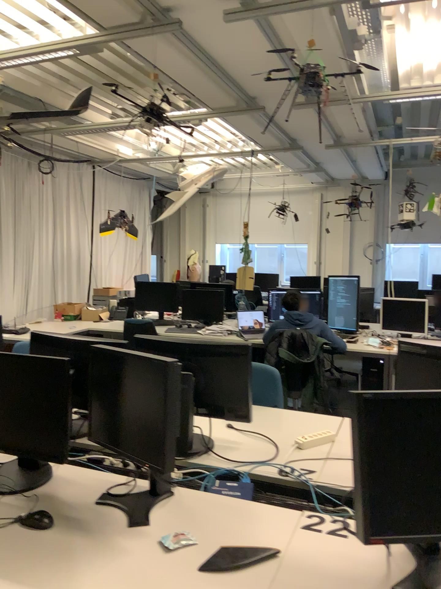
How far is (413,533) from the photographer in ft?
3.89

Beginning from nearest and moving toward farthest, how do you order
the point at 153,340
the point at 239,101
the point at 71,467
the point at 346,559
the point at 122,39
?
the point at 346,559
the point at 71,467
the point at 153,340
the point at 122,39
the point at 239,101

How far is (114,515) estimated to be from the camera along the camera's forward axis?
1.56 metres

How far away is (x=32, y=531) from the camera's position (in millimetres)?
1475

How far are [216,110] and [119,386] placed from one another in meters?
3.27

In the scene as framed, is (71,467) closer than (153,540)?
No

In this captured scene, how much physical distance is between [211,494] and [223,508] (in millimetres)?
120

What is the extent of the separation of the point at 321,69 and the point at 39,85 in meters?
2.80

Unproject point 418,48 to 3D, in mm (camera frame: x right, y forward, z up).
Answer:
(1478, 3637, 1783)

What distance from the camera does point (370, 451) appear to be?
122 cm

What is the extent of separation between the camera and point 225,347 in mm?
2078

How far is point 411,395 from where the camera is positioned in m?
1.27

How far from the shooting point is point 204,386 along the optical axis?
2115 mm

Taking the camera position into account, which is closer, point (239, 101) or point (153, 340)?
point (153, 340)

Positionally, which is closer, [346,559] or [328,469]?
[346,559]

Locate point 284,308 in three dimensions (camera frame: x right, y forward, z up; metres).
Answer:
(0.59, 4.45, -0.18)

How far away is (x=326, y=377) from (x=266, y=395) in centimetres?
198

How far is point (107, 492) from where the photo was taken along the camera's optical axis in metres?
1.71

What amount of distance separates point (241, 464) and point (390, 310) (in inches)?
134

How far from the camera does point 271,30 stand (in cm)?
283

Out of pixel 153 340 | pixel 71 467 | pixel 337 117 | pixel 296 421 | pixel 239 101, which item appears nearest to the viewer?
pixel 71 467

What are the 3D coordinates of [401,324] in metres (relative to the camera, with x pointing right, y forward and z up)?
(1.81, 4.84, -0.36)

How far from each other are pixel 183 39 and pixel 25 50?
3.46ft
